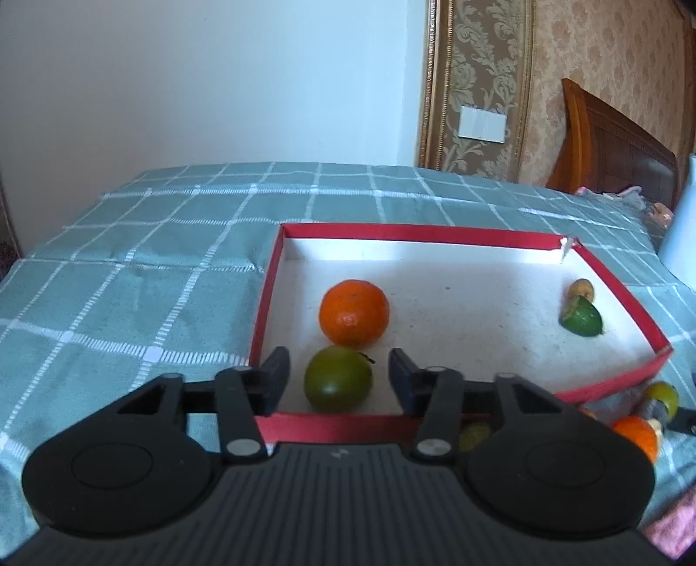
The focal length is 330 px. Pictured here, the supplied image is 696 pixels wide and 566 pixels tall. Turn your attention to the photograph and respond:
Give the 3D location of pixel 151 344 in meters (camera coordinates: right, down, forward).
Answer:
(-0.130, 0.048, 0.195)

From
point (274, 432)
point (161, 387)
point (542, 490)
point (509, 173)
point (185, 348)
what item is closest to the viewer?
point (542, 490)

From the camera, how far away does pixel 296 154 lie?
0.800 meters

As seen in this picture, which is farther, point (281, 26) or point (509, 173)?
point (509, 173)

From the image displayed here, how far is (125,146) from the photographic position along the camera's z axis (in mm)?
653

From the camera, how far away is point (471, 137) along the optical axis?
80.4cm

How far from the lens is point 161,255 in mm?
291

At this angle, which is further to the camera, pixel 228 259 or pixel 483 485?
pixel 228 259

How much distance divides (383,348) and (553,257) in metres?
0.245

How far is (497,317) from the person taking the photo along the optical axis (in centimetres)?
23.5

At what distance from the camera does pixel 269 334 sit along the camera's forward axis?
0.203 meters

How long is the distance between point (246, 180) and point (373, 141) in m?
0.469

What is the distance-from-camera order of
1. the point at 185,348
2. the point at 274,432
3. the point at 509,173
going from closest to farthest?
1. the point at 274,432
2. the point at 185,348
3. the point at 509,173

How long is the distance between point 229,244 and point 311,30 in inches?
25.70

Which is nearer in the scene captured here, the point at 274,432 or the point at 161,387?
the point at 161,387

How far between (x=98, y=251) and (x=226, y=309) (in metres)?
0.202

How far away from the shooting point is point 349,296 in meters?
0.190

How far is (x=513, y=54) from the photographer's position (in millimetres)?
690

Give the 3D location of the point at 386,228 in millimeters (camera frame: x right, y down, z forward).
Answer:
(43, -43, 290)

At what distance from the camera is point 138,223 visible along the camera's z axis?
35.5 cm

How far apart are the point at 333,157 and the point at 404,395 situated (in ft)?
2.658

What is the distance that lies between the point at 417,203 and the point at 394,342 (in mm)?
286

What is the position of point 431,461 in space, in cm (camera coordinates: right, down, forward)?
(1.9, 3.9, 5.8)
